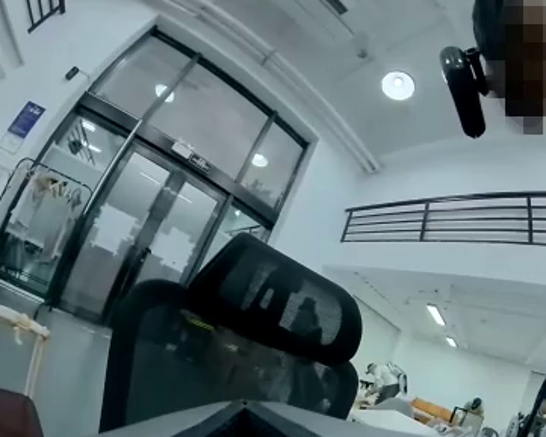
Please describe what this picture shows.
The picture shows a tilted, wide-angle view of a bright, white-walled interior with a black mesh-backed chair in the foreground, tall glass doors and a clothes rack to the left, and a railed upper level to the right.
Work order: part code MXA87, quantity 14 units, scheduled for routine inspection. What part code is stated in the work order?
MXA87
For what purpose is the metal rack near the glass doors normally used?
Hanging clothes
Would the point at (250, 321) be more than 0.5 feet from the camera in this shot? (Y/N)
Y
